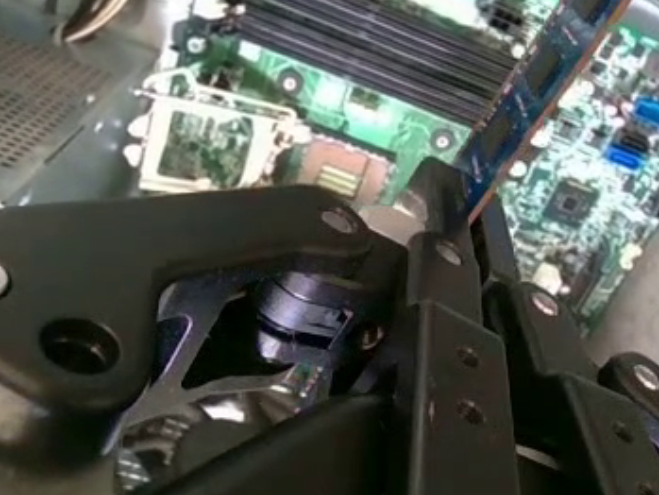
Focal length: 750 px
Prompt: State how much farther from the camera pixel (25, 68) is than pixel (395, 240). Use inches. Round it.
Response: 7

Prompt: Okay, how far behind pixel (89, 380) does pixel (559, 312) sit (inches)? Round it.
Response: 2

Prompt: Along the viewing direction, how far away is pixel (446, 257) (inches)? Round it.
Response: 5

